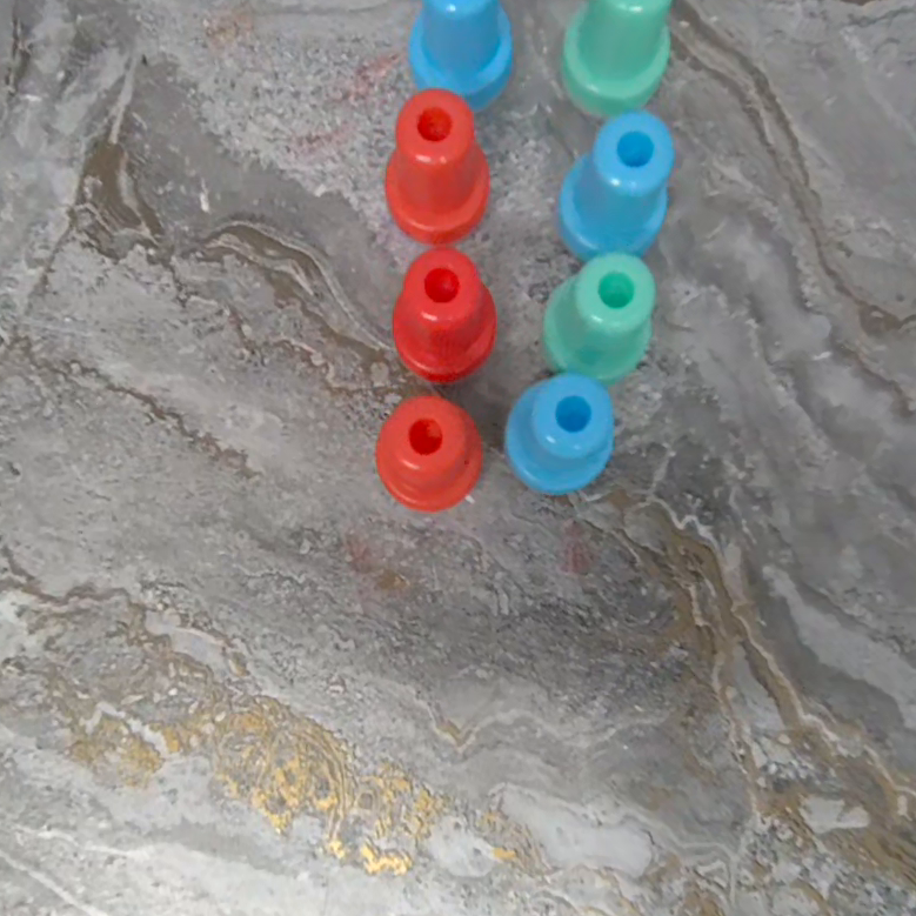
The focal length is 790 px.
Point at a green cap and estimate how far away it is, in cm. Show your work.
Location: (615, 37)
Endpoints: (572, 21), (667, 30)
Span in pixels = √((667 − 572)² + (30 − 21)²) = 95 px
Actual span ≈ 2.2 cm
Depth = focal length × actual span / span in pixels = 790 × 2.2 / 95 = 18.3 cm
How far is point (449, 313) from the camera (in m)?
0.171
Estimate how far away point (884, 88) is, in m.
0.203
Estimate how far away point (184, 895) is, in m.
0.202
